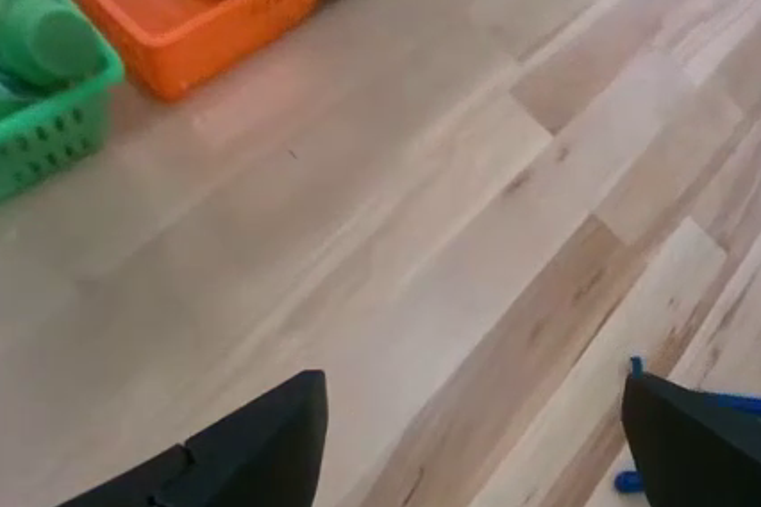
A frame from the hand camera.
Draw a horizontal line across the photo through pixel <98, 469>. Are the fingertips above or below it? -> above
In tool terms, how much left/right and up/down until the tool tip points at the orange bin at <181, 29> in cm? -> left by 10.1 centimetres / up by 7.9 centimetres
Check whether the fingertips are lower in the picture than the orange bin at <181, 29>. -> yes
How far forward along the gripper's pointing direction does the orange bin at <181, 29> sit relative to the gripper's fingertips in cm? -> 14.3 centimetres
